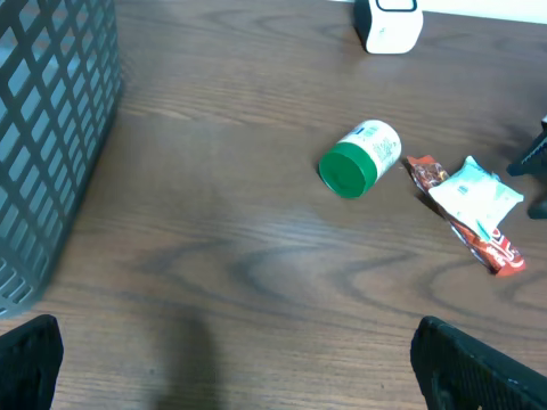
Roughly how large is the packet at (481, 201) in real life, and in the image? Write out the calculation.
Actual size ≈ 7.5 cm
Endpoints: (450, 177), (503, 218)
Size in pixels = √((503 - 450)² + (218 - 177)²) = 67 px
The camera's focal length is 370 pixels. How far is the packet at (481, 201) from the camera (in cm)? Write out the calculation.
Distance from the camera = focal length × actual size / size in pixels = 370 × 7.5 / 67 = 41.4 cm
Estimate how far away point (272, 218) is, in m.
0.45
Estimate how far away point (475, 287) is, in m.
0.42
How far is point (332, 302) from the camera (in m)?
0.40
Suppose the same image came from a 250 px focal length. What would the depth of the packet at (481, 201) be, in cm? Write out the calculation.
Distance from the camera = focal length × actual size / size in pixels = 250 × 7.5 / 67 = 28.0 cm
